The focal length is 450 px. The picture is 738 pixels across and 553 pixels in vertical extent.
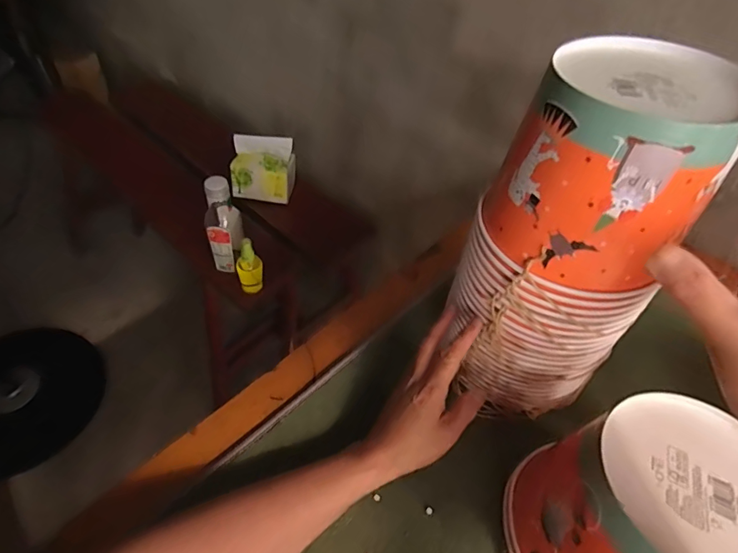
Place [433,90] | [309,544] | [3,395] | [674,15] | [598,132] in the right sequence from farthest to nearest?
[3,395] > [433,90] > [674,15] > [309,544] > [598,132]

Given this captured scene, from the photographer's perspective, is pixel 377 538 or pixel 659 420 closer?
pixel 659 420

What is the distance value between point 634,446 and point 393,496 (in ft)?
0.679

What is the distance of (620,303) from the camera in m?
0.373

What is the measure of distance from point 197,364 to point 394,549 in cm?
87.4

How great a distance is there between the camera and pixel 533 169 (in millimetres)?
338

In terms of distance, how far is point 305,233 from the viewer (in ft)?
3.572

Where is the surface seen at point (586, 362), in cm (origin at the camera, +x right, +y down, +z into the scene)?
(20.1, 8.1, 43.7)

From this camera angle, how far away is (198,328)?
112.3cm

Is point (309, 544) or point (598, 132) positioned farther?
point (309, 544)

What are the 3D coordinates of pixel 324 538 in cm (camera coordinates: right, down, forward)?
(-4.1, 23.3, 39.3)

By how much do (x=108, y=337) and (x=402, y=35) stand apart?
1.127m

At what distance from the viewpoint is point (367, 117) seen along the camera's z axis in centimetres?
102.8

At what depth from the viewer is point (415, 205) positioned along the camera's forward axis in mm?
1039

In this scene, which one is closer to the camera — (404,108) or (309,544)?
(309,544)

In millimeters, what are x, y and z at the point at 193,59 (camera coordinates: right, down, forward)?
(-610, -750, 1492)

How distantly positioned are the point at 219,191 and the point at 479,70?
1.701 feet

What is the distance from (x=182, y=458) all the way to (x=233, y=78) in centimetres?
140.3

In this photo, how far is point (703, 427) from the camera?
1.122 feet

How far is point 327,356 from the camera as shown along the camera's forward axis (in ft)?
1.726

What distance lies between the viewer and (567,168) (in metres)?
0.315

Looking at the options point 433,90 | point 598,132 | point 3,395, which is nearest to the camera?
point 598,132

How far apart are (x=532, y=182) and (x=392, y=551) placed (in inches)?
12.92
